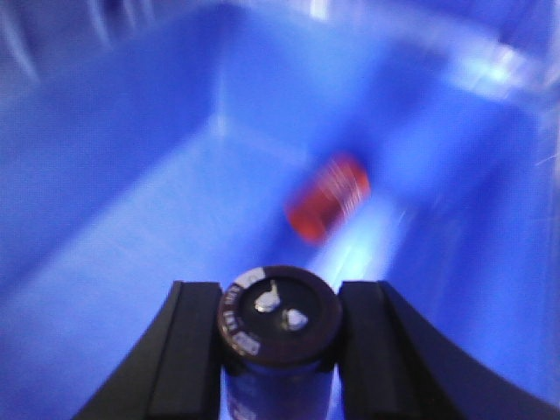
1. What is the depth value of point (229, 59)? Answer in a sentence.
Point (229, 59) has a depth from the camera of 40.7 centimeters.
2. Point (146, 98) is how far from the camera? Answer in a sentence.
The distance from the camera to point (146, 98) comes out to 37.5 centimeters.
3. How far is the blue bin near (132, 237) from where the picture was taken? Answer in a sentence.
Measured from the camera, the blue bin near (132, 237) is 35.6 centimeters away.
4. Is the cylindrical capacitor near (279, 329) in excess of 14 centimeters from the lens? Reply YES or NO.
NO
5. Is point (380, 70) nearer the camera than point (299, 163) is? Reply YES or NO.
YES
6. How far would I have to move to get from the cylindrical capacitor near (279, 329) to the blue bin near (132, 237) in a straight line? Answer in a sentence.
The segment joining the cylindrical capacitor near (279, 329) and the blue bin near (132, 237) has a length of 29.0 centimeters.
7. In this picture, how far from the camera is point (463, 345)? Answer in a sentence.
From the viewpoint of this photo, point (463, 345) is 23.8 centimeters away.
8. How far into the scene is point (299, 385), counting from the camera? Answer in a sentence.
From the lens, point (299, 385) is about 9.1 centimeters away.
